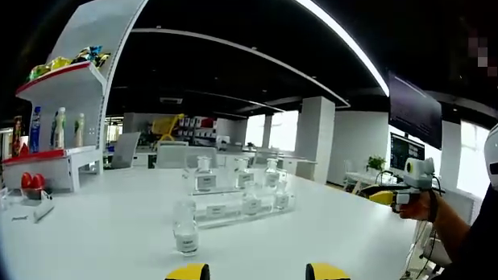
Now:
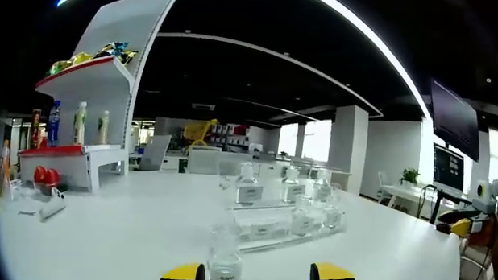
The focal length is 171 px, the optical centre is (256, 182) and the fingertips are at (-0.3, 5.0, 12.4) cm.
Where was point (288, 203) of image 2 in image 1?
[239, 188]
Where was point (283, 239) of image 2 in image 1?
[235, 218]
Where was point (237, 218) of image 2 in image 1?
[196, 202]
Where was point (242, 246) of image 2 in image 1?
[200, 224]
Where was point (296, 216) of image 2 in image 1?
[245, 199]
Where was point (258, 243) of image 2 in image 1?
[213, 221]
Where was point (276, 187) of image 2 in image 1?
[230, 175]
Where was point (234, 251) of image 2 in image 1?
[191, 222]
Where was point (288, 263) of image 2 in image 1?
[238, 235]
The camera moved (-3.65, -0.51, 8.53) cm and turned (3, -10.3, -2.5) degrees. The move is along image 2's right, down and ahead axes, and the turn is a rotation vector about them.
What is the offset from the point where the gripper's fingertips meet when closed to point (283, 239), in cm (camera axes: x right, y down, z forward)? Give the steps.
Same point in image 1: (235, 218)
Lens distortion: too large to triangulate
Depth by eye ~ 33.2 cm
Right of the camera ~ 5.4 cm
Down from the camera ~ 11.7 cm
Offset = (right, down, depth) - fingertips = (5.4, 11.7, 33.2) - (-0.3, 5.0, 12.4) = (5.7, 6.7, 20.8) cm
If I closed now, would that point be between the fingertips? no
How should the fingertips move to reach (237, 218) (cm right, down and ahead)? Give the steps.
Same point in image 1: (196, 202)
Lens distortion: too large to triangulate
Depth by eye ~ 30.5 cm
Right of the camera ~ -3.6 cm
Down from the camera ~ 6.7 cm
Offset = (right, down, depth) - fingertips = (-3.6, 6.7, 30.5) - (-0.3, 5.0, 12.4) = (-3.3, 1.7, 18.1) cm
If I closed now, would that point be between the fingertips? no
